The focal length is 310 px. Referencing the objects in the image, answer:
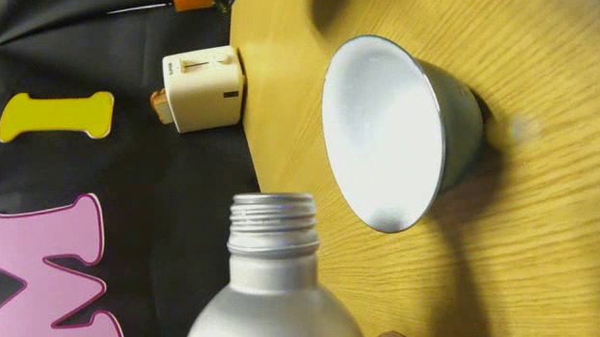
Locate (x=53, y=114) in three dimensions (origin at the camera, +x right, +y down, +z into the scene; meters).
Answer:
(-0.576, -0.176, 0.547)

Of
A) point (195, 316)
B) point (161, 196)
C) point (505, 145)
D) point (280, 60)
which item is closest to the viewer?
point (505, 145)

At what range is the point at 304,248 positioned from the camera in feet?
0.276

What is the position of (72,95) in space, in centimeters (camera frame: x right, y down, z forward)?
(-57.5, -24.4, 61.4)

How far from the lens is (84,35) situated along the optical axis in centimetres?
59.6

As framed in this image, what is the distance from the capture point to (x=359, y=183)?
14.0cm

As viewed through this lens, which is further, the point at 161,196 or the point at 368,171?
the point at 161,196

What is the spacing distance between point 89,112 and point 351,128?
69.4cm

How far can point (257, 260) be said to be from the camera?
0.267 ft

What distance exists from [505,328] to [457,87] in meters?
0.125

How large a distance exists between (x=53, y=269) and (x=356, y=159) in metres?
0.554

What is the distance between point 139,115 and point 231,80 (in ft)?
0.823

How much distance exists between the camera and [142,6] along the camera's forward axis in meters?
0.590

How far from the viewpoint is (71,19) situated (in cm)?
54.6

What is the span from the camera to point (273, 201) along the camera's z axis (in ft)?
0.282

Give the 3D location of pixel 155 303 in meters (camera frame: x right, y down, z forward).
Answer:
(-0.249, 0.260, 0.436)

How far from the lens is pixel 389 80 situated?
4.65 inches

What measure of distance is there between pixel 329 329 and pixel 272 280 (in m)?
0.024

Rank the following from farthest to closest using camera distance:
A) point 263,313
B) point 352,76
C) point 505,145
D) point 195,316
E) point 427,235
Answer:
1. point 195,316
2. point 427,235
3. point 352,76
4. point 505,145
5. point 263,313

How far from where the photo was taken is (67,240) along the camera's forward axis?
424 millimetres

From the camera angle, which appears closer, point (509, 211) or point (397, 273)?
point (509, 211)

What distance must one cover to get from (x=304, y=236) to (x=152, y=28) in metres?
0.759

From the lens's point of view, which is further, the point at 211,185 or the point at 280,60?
the point at 211,185
